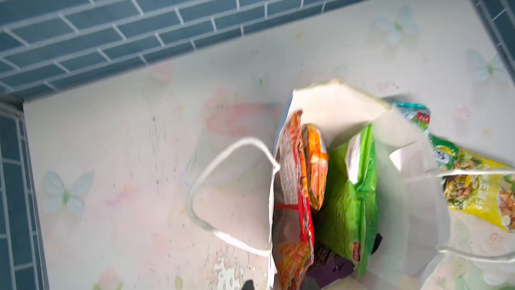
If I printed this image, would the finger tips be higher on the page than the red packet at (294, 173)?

No.

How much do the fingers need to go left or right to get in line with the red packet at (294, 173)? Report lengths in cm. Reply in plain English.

To line the gripper up with the red packet at (294, 173), it needs to move 1.8 cm to the right.

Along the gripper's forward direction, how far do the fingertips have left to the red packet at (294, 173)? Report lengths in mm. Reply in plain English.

The approach depth from the fingertips to the red packet at (294, 173) is about 154 mm.

